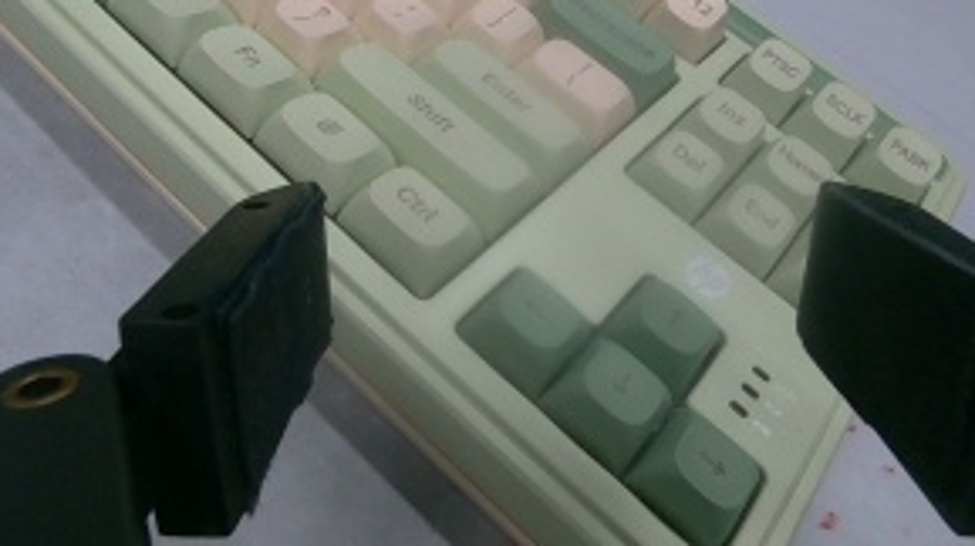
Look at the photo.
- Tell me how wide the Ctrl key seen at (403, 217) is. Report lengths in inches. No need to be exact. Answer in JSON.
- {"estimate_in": 1}
